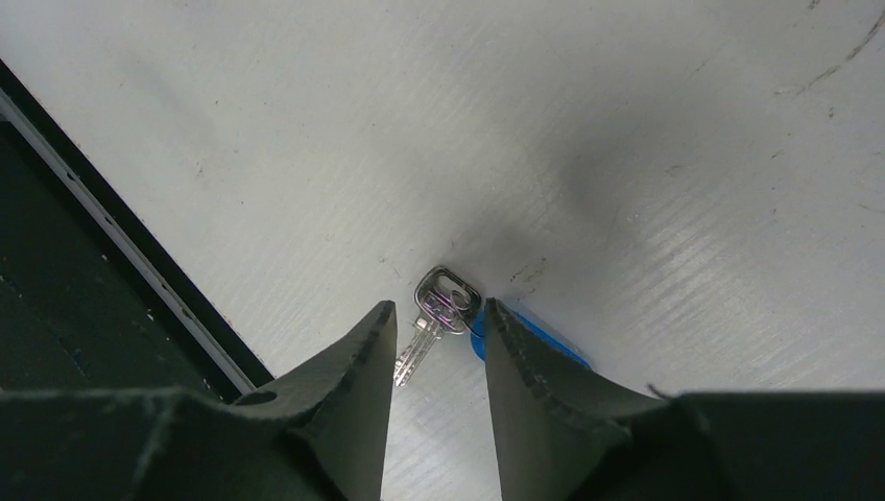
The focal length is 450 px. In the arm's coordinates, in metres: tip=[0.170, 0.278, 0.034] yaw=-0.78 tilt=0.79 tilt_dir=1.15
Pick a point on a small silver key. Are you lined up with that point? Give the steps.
Small silver key: at (437, 316)
Spot straight below the gripper: (458, 293)
Error right in the image ≈ -0.009 m
Error up in the image ≈ -0.010 m
Image right, in the arm's axes = (cos(yaw), sin(yaw)) = (cos(-0.78), sin(-0.78)) = (0.711, -0.703)
Image up, in the arm's axes = (-sin(yaw), cos(yaw)) = (0.703, 0.711)
Move = error right * image right + error up * image up = -0.009 * (0.711, -0.703) + (-0.010) * (0.703, 0.711) = (-0.013, -0.001) m
New position = tip + move = (0.170, 0.278) + (-0.013, -0.001) = (0.157, 0.277) m
Distance to move = sqrt((-0.013)^2 + (-0.001)^2) = 0.013 m
Lined up (within 0.02 m)? 0.013 < 0.02, so yes
